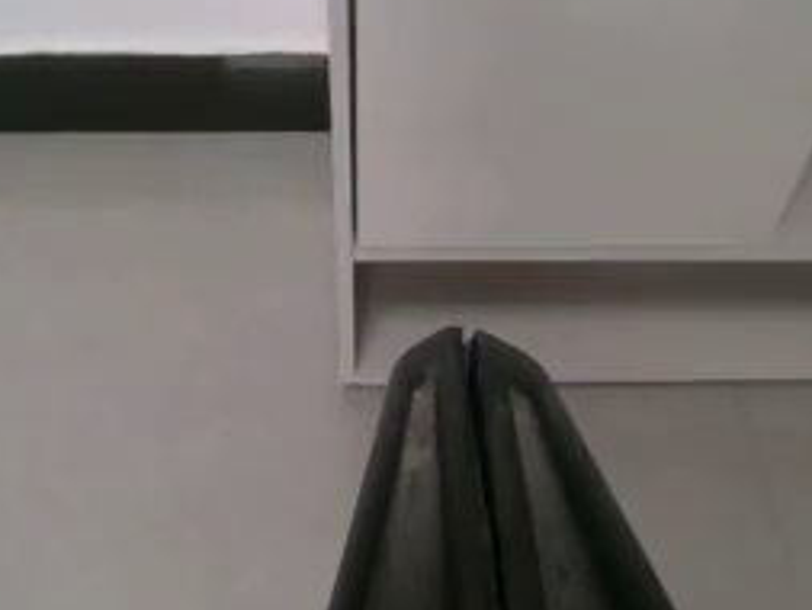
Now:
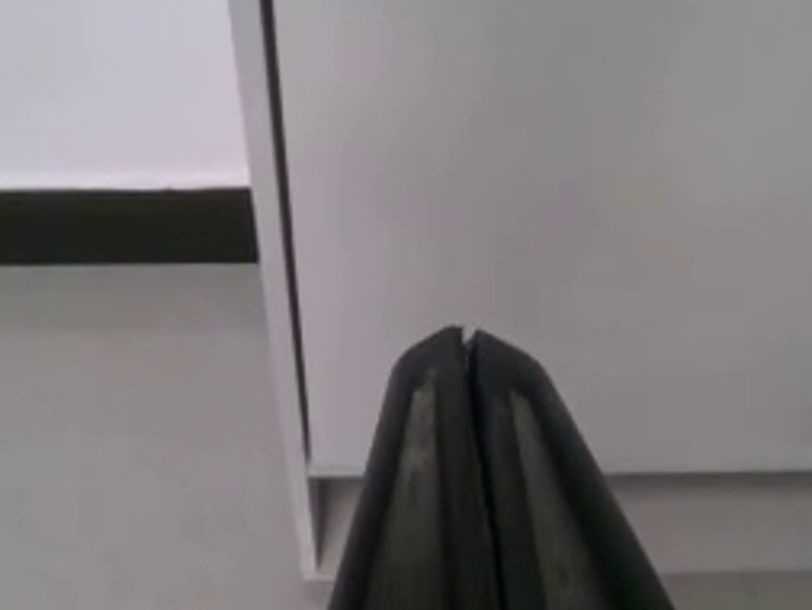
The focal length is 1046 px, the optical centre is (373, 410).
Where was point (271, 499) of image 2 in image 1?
[312, 322]
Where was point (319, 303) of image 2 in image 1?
[379, 68]
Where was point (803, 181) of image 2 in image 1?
out of view
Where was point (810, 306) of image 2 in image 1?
[787, 78]
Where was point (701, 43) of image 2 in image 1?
out of view
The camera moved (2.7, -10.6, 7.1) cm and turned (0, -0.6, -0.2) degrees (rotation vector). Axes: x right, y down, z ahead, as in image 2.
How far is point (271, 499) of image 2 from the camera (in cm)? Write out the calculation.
In image 1: (312, 322)
Lens distortion: small
Without the rotation = (312, 322) rotated by (0, 0.6, 0.2) degrees = (323, 322)
Parallax in y = 322 - 499 = -177 px
Pixels from centre = 322 - 410 = -88 px
Depth = (focal length * move down - pixels from centre * move ahead) / parallax = (1046 * (-10.6) - (-88) * 7.1) / (-177) = (-11087.6 - (-624.8)) / (-177) = -10462.8 / (-177) = 59.1 cm
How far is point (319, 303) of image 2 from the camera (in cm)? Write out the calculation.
In image 1: (379, 68)
Lens distortion: small
Without the rotation = (379, 68) rotated by (0, 0.6, 0.2) degrees = (391, 68)
Parallax in y = 68 - 303 = -235 px
Pixels from centre = 68 - 410 = -342 px
Depth = (focal length * move down - pixels from centre * move ahead) / parallax = (1046 * (-10.6) - (-342) * 7.1) / (-235) = (-11087.6 - (-2428.2)) / (-235) = -8659.4 / (-235) = 36.8 cm
